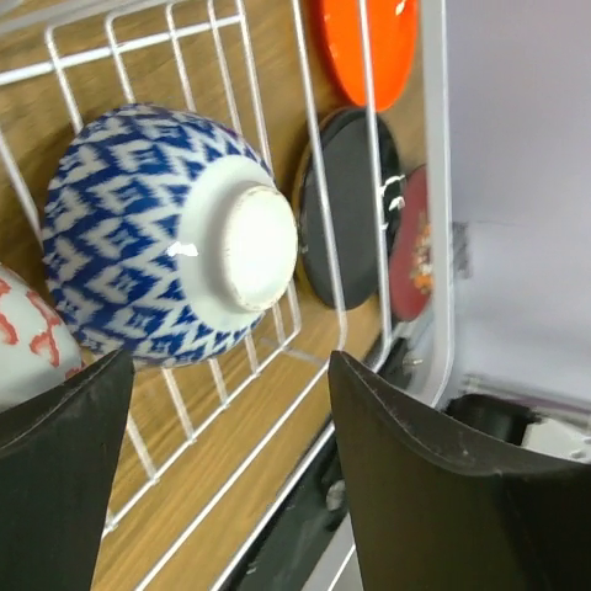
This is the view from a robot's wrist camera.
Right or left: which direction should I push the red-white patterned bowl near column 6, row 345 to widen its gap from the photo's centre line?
left
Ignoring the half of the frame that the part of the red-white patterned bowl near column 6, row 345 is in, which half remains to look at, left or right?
right
